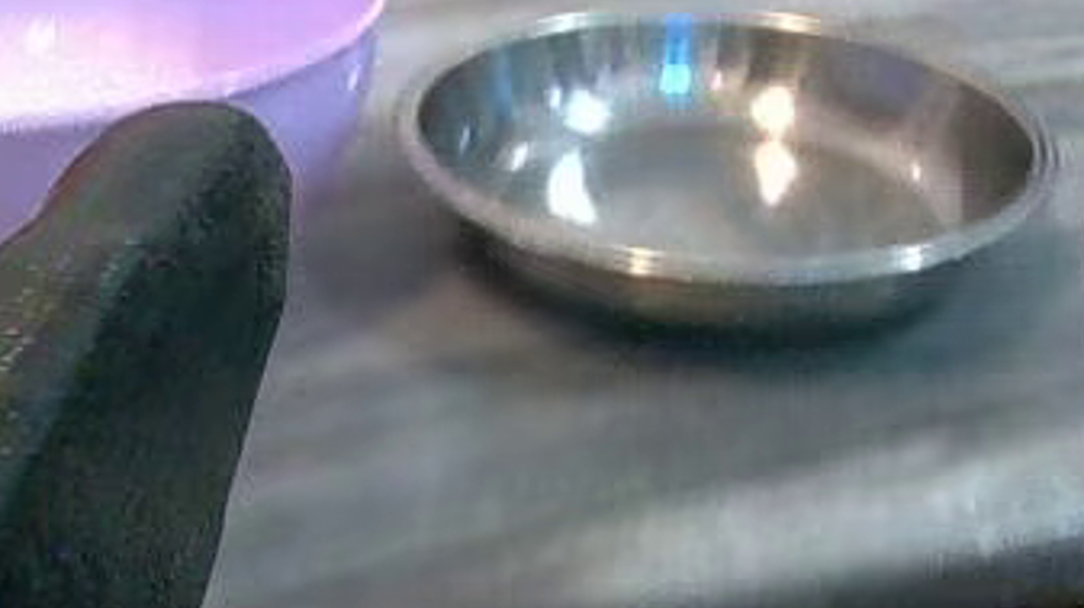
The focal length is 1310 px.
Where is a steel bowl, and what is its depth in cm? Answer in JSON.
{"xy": [760, 172], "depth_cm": 35.0}
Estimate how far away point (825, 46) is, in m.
0.374
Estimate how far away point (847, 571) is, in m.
0.229
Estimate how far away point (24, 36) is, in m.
0.333
